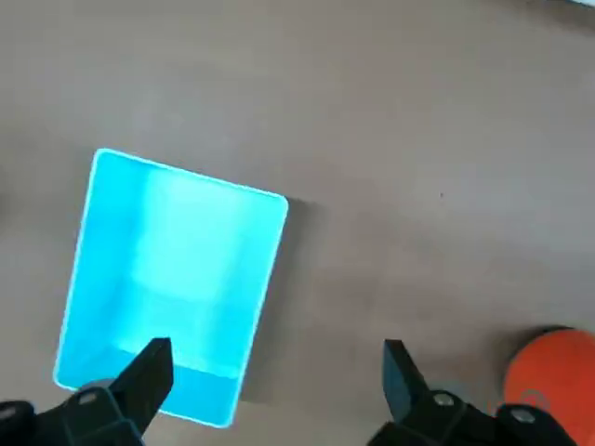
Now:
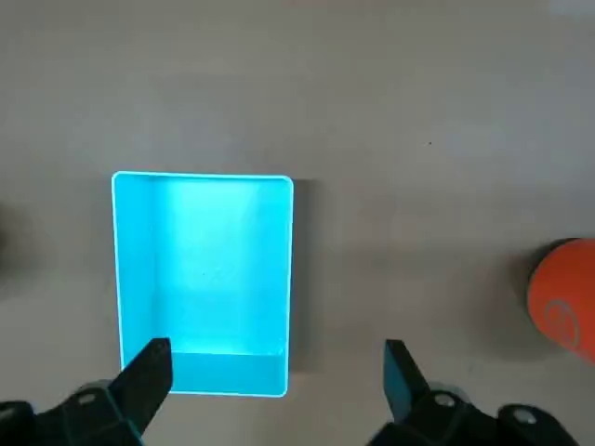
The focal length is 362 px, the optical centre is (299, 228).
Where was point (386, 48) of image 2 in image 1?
[417, 86]
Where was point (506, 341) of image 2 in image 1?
hidden
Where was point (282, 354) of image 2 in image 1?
[236, 378]
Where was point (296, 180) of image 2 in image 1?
[292, 200]
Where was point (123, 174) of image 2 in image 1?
[109, 152]
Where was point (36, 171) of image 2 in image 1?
[20, 127]
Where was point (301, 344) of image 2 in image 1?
[259, 372]
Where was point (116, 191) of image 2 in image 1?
[97, 169]
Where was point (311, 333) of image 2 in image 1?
[273, 362]
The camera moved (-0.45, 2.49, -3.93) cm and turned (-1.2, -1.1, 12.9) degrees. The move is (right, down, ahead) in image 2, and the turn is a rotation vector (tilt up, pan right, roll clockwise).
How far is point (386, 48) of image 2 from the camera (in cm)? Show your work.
In image 1: (417, 86)
Lens distortion: small
With the camera's turn undone = (417, 86) rotated by (1.2, 1.1, -12.9) degrees = (390, 52)
Disparity in x = 390 − 386 = 4 px, too small to triangulate
Estimated depth ≈ 53.7 cm
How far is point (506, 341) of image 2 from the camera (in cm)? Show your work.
In image 1: hidden, so can't triangulate
Estimated depth ≈ 61.5 cm
